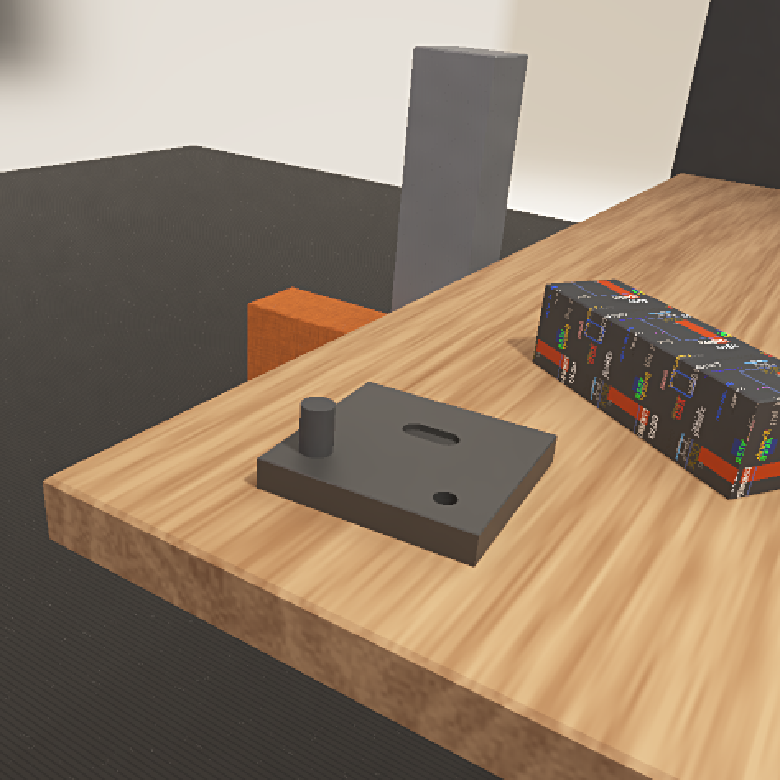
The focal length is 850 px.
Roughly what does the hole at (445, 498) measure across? 0.9 cm.
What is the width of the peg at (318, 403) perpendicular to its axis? 1.3 cm.
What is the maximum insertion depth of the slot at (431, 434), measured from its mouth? 0.3 cm.
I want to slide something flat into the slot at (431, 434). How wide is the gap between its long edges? 1.1 cm.
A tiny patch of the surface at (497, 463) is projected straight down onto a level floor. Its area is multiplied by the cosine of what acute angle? 0°.
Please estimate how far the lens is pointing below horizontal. 25°.
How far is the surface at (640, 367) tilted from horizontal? 90°.
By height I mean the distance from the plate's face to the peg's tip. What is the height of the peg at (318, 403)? 2.0 cm.
